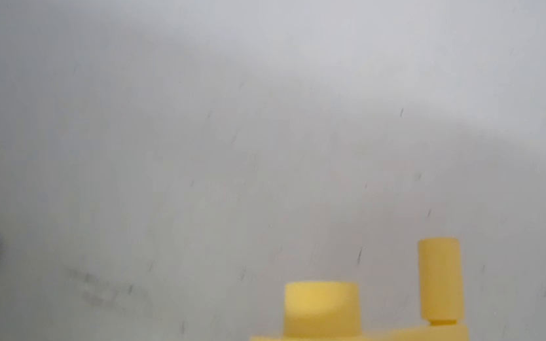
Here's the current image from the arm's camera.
Prompt: What distance separates the spot at pixel [238, 304] from the camera? (Unit: m)
Response: 0.170

Prompt: I'd like to know which is nearer the camera: the spot at pixel [195, 248] or the spot at pixel [87, 46].
Response: spot at pixel [195, 248]

Prompt: How far does the spot at pixel [429, 205] lie from the point of view of this shot? (Unit: m)
Response: 0.179

Prompt: Tell me the distance between the camera and the spot at pixel [507, 140]. (Unit: m)
Response: 0.186

Prompt: Please tell me the depth of the spot at pixel [491, 160] as seen from the camera. (Unit: m)
Response: 0.184

